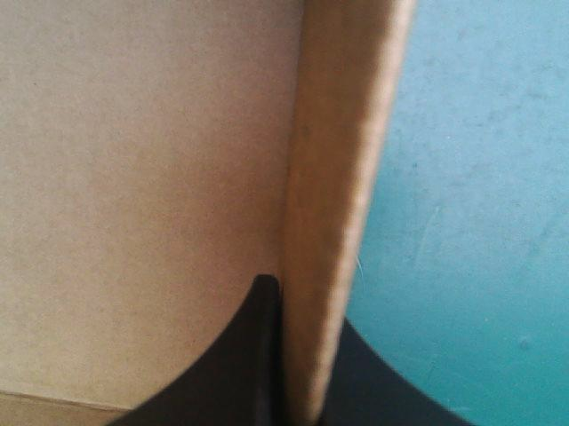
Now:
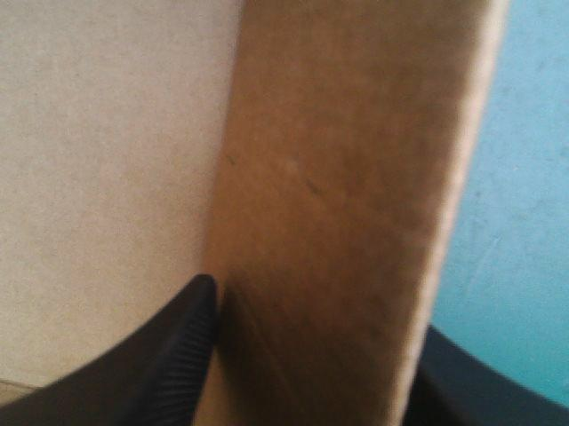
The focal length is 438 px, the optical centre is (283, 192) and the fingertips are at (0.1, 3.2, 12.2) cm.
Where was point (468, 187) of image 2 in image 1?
[404, 159]
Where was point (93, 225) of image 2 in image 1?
[70, 233]
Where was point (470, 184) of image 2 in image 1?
[406, 156]
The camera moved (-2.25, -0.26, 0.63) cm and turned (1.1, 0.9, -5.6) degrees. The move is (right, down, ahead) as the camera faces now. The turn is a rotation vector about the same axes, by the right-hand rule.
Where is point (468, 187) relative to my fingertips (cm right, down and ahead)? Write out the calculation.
In image 1: (404, 159)
Lens distortion: small
With the camera's turn undone = (404, 159) rotated by (-1.1, -0.9, 5.6) degrees = (399, 179)
Parallax in x = 399 − 468 = -69 px
Pixels from centre = 399 − 283 = 116 px
Depth = (focal length × move right − pixels from centre × move ahead) ÷ parallax = (438 × (-2.25) − 116 × 0.63) ÷ (-69) = (-985.5 − 73.08) ÷ (-69) = -1058.58 ÷ (-69) = 15.3 cm
Right of the camera = (x − centre x) × depth ÷ focal length = (468 − 283) × 15.3 ÷ 438 = 6.5 cm
Down from the camera = (y − centre y) × depth ÷ focal length = (187 − 192) × 15.3 ÷ 438 = -0.2 cm
From the fingertips = (right, down, depth) − fingertips = (6.5, -0.2, 15.3) − (0.1, 3.2, 12.2) = (6.4, -3.4, 3.1) cm
Is that point where the fingertips would close? no
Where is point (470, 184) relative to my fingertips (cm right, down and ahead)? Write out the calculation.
In image 1: (406, 156)
Lens distortion: small
With the camera's turn undone = (406, 156) rotated by (-1.1, -0.9, 5.6) degrees = (401, 176)
Parallax in x = 401 − 470 = -69 px
Pixels from centre = 401 − 283 = 118 px
Depth = (focal length × move right − pixels from centre × move ahead) ÷ parallax = (438 × (-2.25) − 118 × 0.63) ÷ (-69) = (-985.5 − 74.34) ÷ (-69) = -1059.84 ÷ (-69) = 15.4 cm
Right of the camera = (x − centre x) × depth ÷ focal length = (470 − 283) × 15.4 ÷ 438 = 6.6 cm
Down from the camera = (y − centre y) × depth ÷ focal length = (184 − 192) × 15.4 ÷ 438 = -0.3 cm
From the fingertips = (right, down, depth) − fingertips = (6.6, -0.3, 15.4) − (0.1, 3.2, 12.2) = (6.5, -3.5, 3.2) cm
Is that point where the fingertips would close? no
